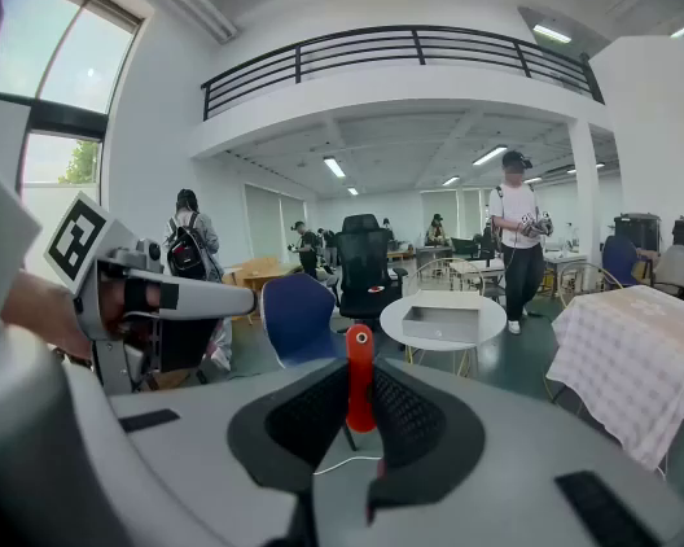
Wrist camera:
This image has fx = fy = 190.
Which one is closer up, the red utility knife at pixel x=358, y=380 or the spot at x=461, y=103?
the red utility knife at pixel x=358, y=380
For this image, is the spot at x=213, y=186 less than 500 centimeters away from the camera?
yes
So is the spot at x=517, y=237 further from the camera than 98 centimeters, would you say?
yes
From the camera's point of view, is the spot at x=498, y=375 or the spot at x=206, y=117 farther away?
the spot at x=206, y=117
